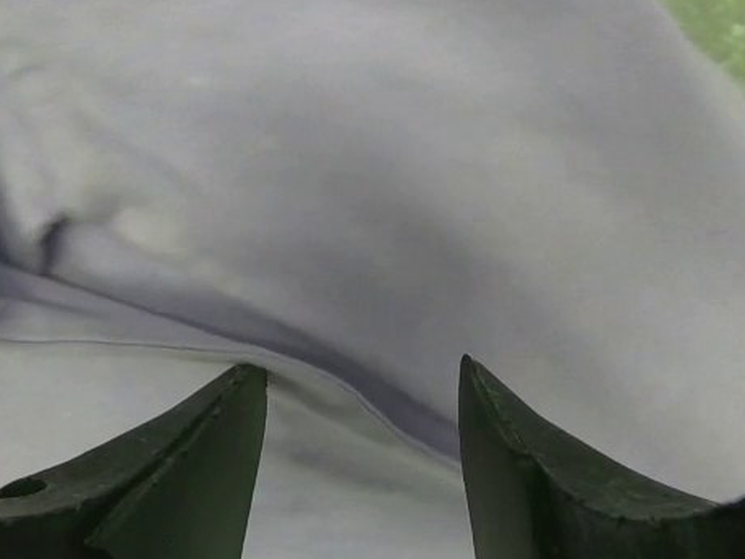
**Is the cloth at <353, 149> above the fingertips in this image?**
Yes.

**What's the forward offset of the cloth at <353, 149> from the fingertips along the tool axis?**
0.036 meters forward.

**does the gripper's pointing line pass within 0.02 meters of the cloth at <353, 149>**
no

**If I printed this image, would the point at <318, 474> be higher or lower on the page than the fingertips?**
Lower.

